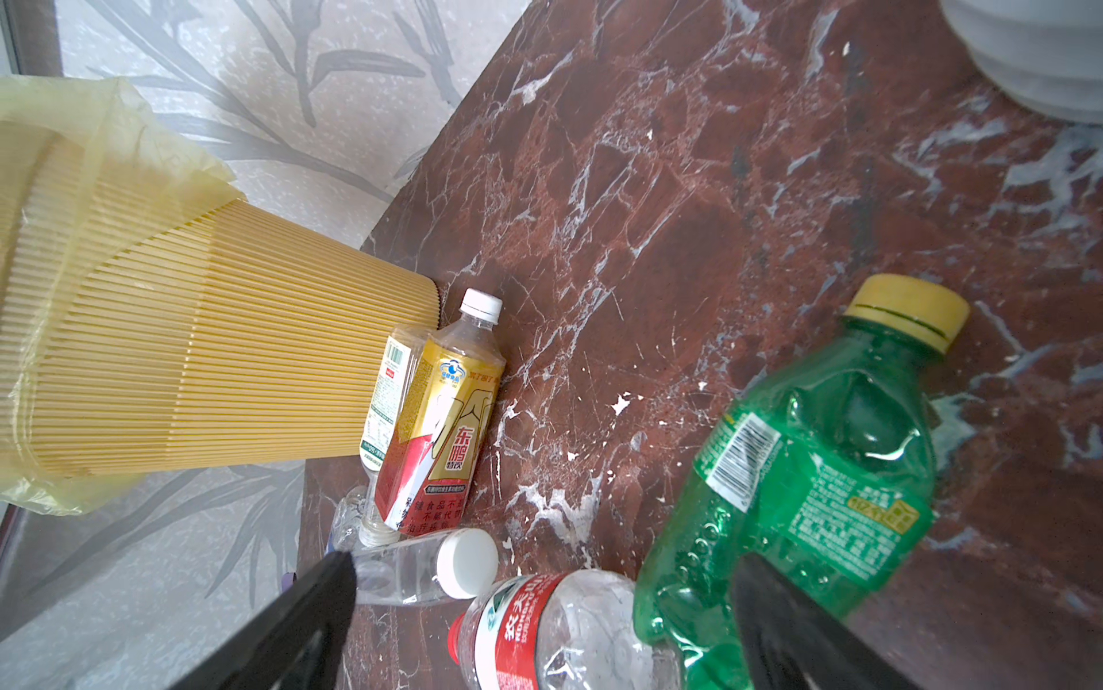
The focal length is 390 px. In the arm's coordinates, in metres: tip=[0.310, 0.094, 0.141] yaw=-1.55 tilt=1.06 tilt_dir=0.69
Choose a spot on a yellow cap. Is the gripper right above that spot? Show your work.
Yellow cap: at (909, 311)
Going straight down, the gripper lands at: (696, 532)
Offset right in the picture ~ 0.073 m
Offset up in the picture ~ 0.068 m
Picture right, in the arm's axes = (cos(yaw), sin(yaw)) = (cos(-1.55), sin(-1.55)) = (0.021, -1.000)
Picture up, in the arm's axes = (-sin(yaw), cos(yaw)) = (1.000, 0.021)
Move = offset right * picture right + offset up * picture up = 0.073 * (0.021, -1.000) + 0.068 * (1.000, 0.021) = (0.070, -0.072) m
Goal = tip + move = (0.310, 0.094) + (0.070, -0.072) = (0.380, 0.022) m
Length of the move = sqrt(0.070**2 + (-0.072)**2) = 0.100 m
Lined up (within 0.02 m)? 0.100 >= 0.02, so no
